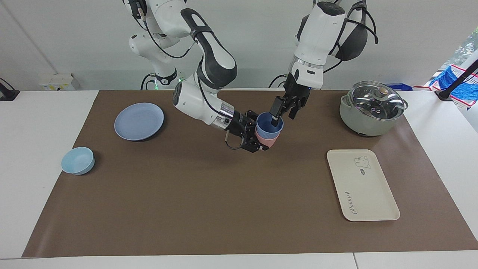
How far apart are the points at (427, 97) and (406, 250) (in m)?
0.88
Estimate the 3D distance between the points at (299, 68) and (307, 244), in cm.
60.2
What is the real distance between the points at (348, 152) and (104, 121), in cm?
115.0
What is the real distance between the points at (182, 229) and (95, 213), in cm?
33.5
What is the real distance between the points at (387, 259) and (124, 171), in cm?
103.5
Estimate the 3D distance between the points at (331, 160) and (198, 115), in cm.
63.3
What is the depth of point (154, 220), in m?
0.84
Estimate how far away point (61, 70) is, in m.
1.83
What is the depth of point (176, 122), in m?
1.11
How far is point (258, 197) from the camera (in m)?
0.90
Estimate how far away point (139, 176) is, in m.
0.94
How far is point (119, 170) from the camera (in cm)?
95.8
